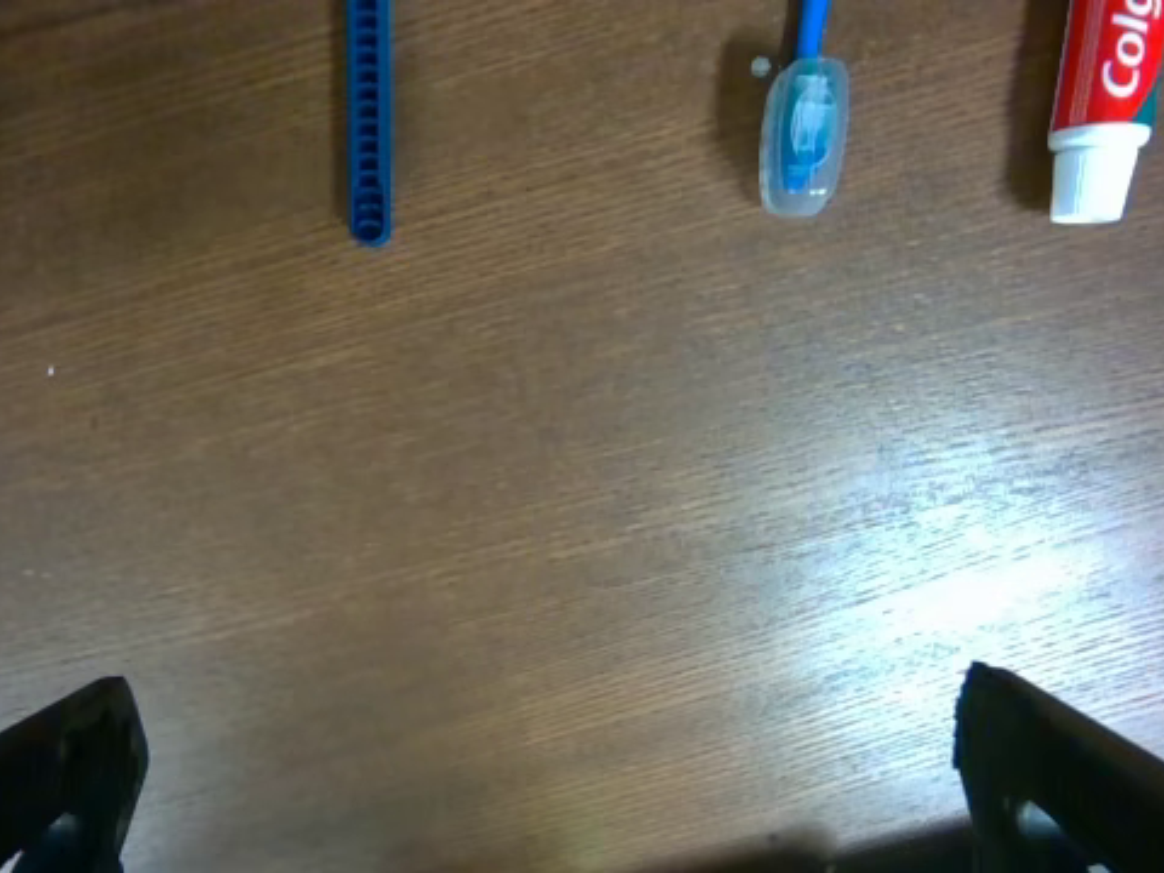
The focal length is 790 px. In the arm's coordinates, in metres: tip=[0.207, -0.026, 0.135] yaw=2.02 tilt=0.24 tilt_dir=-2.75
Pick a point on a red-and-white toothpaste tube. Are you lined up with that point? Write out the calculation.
Red-and-white toothpaste tube: pixel (1094, 122)
Where the gripper would land: (515, 458)
Offset right in the picture ≈ 0.150 m
Offset up in the picture ≈ 0.093 m
Picture right, in the arm's axes = (cos(yaw), sin(yaw)) = (cos(2.02), sin(2.02)) = (-0.434, 0.901)
Picture up, in the arm's axes = (-sin(yaw), cos(yaw)) = (-0.901, -0.434)
Move = offset right × picture right + offset up × picture up = 0.150 × (-0.434, 0.901) + 0.093 × (-0.901, -0.434) = (-0.149, 0.095) m
New position = tip + move = (0.207, -0.026) + (-0.149, 0.095) = (0.058, 0.069) m
Distance to move = √((-0.149)² + 0.095²) = 0.177 m
Lined up (within 0.02 m)? 0.177 ≥ 0.02, so no
